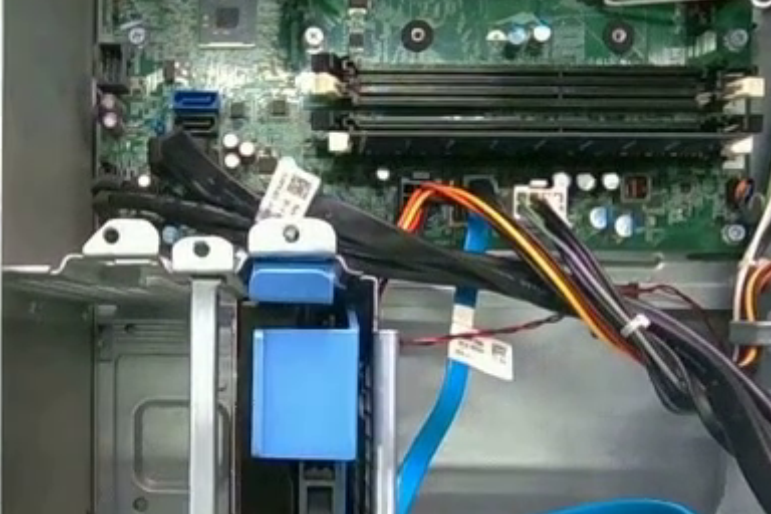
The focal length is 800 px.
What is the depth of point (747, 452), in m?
0.207
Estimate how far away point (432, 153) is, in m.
0.288
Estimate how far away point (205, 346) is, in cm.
16.3
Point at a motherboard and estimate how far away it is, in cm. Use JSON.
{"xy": [396, 25], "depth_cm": 29.7}
